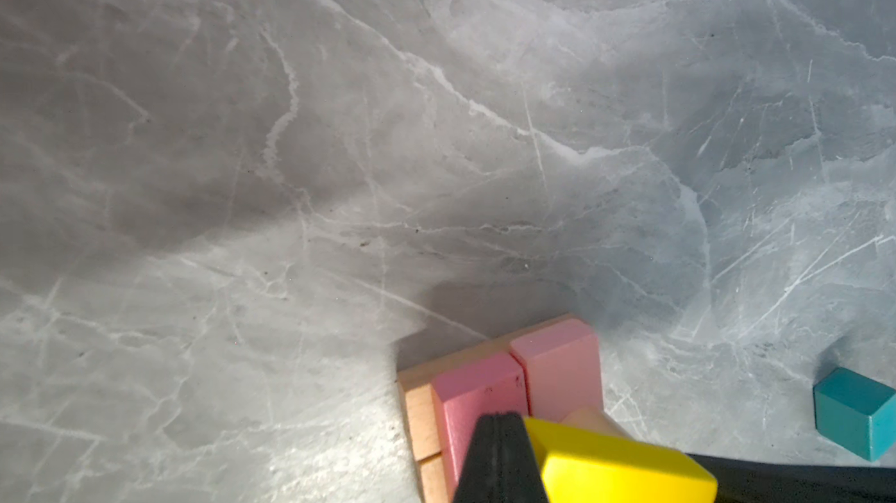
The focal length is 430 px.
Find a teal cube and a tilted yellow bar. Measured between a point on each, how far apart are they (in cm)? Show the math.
Teal cube: pixel (856, 412), depth ≈ 24.6 cm
Tilted yellow bar: pixel (620, 502), depth ≈ 10.6 cm
Offset in the image plane ≈ 18.0 cm
Depth offset = 24.6 − 10.6 = 14.0 cm
Distance = √(offset in the image plane² + depth offset²) = √(18.0² + 14.0²) = 22.8 cm
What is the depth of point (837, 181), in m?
0.255
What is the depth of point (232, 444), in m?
0.136
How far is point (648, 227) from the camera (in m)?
0.198
